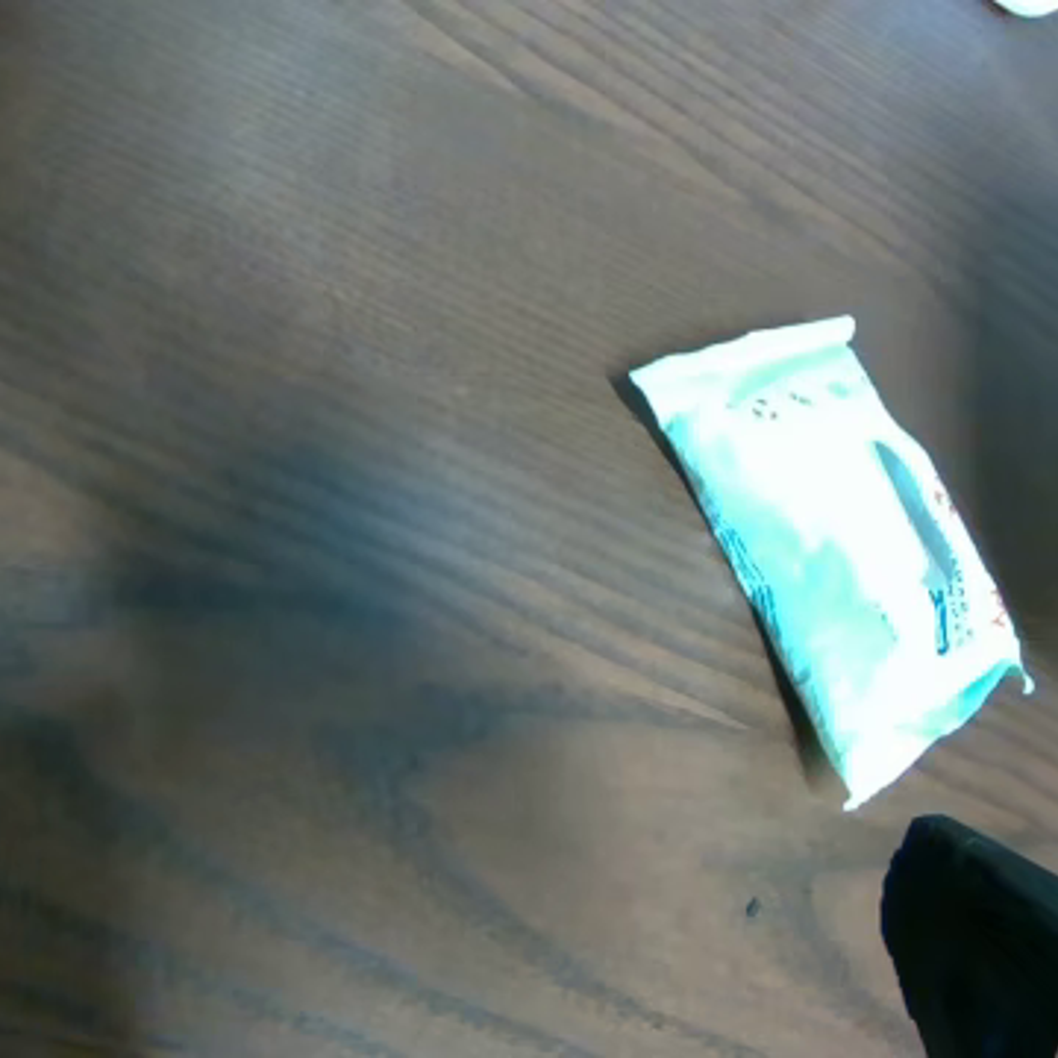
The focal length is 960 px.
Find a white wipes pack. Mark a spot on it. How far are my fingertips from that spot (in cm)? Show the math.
Where the fingertips would meet: pixel (414, 869), depth ≈ 9.5 cm
White wipes pack: pixel (839, 530), depth ≈ 24.4 cm
Ahead = object depth - fingertip depth = 24.4 - 9.5 = 14.9 cm
Right of the fingertips ≈ 10.7 cm
Down from the fingertips ≈ -3.4 cm
Straight-line distance = sqrt(ahead^2 + right^2 + down^2) = sqrt(14.9^2 + 10.7^2 + (-3.4)^2) = 18.7 cm
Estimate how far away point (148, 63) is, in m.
0.240
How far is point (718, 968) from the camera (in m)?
0.219
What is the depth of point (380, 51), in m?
0.274
